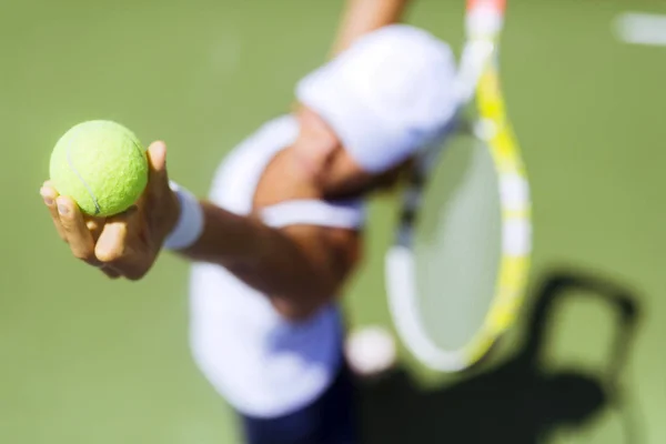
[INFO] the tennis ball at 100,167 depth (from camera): 0.842 m
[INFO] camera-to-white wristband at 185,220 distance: 0.901 m
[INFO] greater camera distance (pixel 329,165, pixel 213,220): pixel 329,165
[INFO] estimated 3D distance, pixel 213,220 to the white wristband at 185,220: 0.040 m
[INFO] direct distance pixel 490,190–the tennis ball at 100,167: 0.547 m
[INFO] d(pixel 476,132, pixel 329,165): 0.206 m
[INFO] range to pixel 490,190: 1.267 m
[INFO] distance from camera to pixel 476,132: 1.222 m
